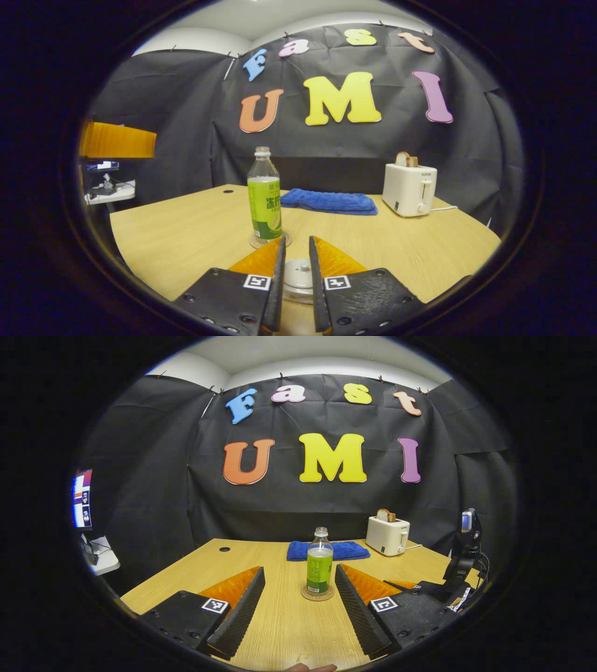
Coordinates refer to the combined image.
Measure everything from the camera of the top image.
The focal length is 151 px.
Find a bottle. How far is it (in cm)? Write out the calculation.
Pixel: (264, 205)
Endpoints: (248, 195), (280, 193)
Size in pixels = √((280 − 248)² + (195 − 193)²) = 32 px
Physical size ≈ 6.0 cm
Depth = focal length × physical size / size in pixels = 151 × 6.0 / 32 = 28.3 cm
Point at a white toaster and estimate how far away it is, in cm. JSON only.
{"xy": [409, 189], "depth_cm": 34.4}
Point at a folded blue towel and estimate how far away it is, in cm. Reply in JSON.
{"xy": [328, 202], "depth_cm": 52.3}
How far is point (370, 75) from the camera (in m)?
0.54
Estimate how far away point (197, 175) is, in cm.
96.1
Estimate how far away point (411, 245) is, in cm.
21.8
